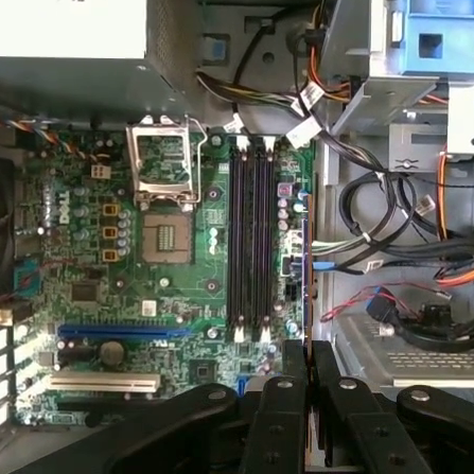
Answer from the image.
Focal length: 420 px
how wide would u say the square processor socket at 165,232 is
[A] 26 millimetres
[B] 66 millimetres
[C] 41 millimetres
C
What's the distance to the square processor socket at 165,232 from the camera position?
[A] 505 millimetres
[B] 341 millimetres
B
